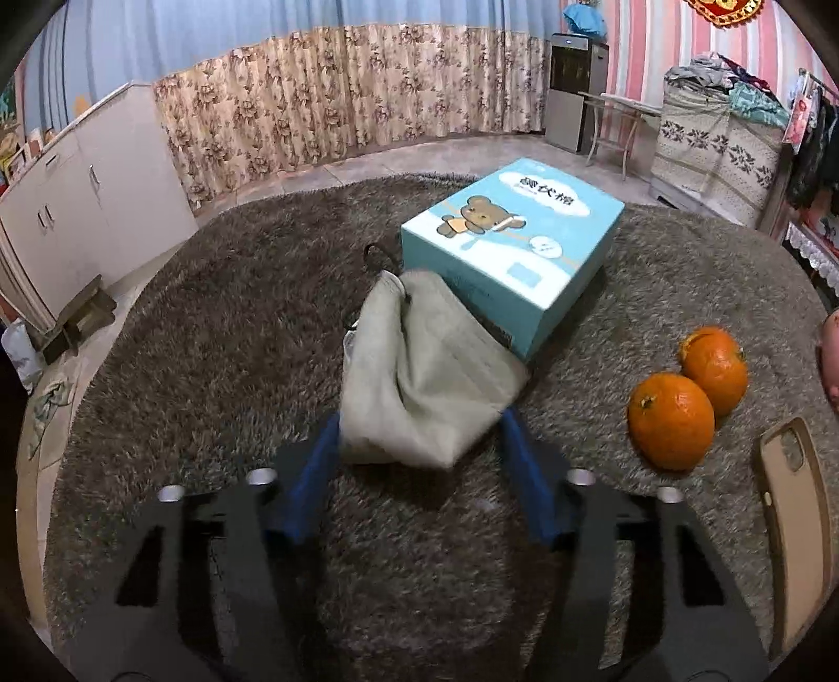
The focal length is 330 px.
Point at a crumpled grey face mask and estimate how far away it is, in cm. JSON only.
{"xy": [420, 377], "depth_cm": 10.6}
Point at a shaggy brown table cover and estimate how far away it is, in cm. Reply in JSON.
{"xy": [236, 341], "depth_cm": 15.4}
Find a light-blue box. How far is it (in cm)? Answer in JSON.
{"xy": [514, 246], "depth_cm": 12.3}
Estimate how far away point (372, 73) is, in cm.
157.3
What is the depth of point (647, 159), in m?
1.646
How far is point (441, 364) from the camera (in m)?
0.108
